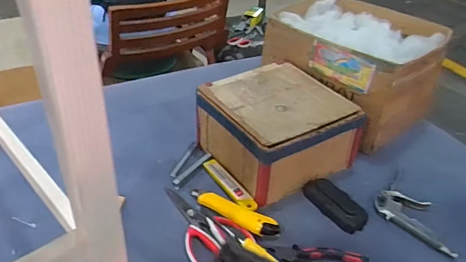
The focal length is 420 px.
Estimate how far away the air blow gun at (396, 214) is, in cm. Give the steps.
Endpoints: (374, 203), (458, 255)
Real size: about 16.1 cm
Apparent size = sqrt((458 - 374)^2 + (255 - 203)^2) = 99 px
Depth = focal length * real size / apparent size = 420 * 16.1 / 99 = 68.3 cm
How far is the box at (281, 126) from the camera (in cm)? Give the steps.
Endpoints: (197, 131), (362, 131)
Real size: about 30.7 cm
Apparent size = 362 - 197 = 165 px
Depth = focal length * real size / apparent size = 420 * 30.7 / 165 = 78.1 cm
